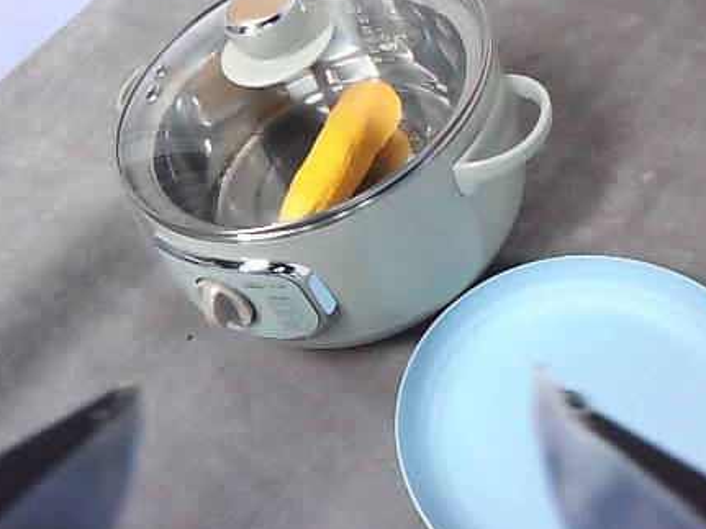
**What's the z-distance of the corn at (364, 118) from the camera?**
19.2 inches.

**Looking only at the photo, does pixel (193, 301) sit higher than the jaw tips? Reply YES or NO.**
YES.

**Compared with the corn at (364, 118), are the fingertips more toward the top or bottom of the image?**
Bottom.

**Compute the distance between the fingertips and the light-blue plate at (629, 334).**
13.0 inches.

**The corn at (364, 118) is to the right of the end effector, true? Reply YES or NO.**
YES.

